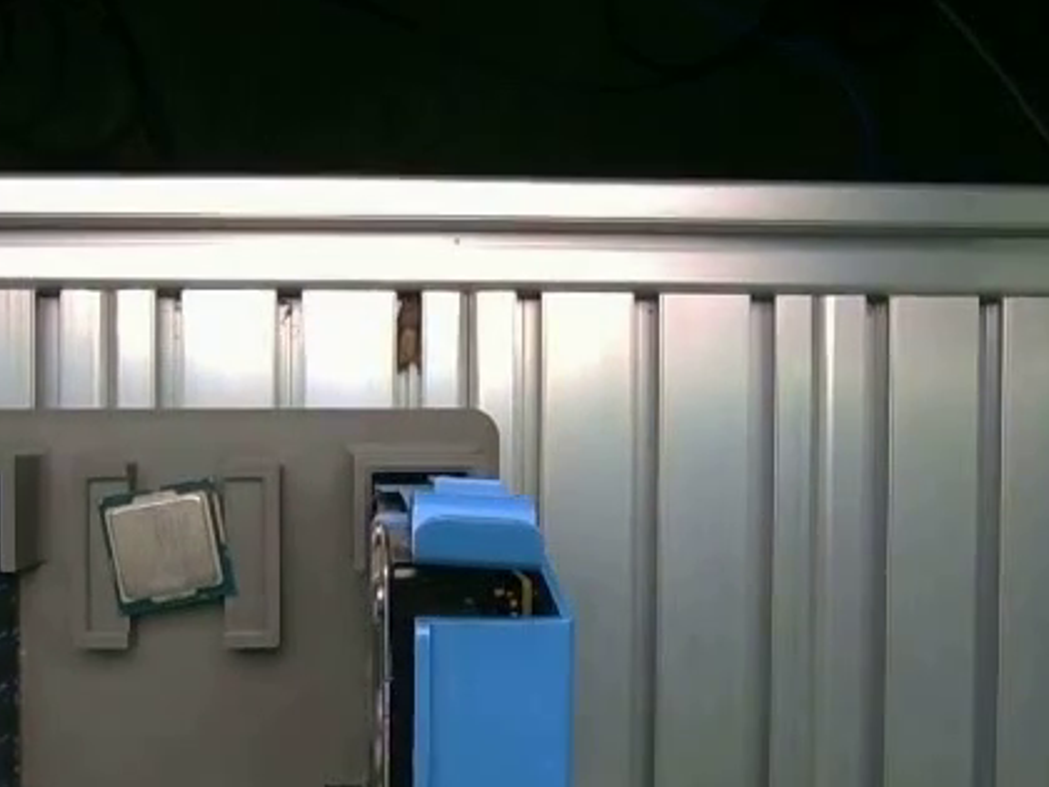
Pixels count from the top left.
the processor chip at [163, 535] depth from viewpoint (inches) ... 12.1
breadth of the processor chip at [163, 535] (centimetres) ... 3.5
